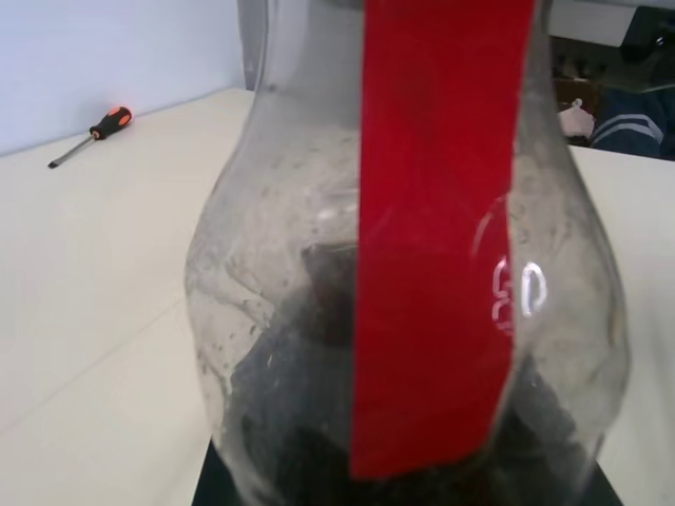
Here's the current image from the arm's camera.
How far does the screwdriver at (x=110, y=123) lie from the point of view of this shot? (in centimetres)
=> Approximately 57.8 centimetres.
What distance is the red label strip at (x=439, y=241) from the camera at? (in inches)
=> That's 2.5 inches.
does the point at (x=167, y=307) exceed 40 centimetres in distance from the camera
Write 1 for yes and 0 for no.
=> 0
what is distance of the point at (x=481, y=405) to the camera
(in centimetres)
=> It's about 6.4 centimetres away.
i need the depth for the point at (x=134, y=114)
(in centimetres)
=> The depth is 64.8 centimetres.
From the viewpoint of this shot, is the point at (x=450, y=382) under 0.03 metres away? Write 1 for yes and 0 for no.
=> 0
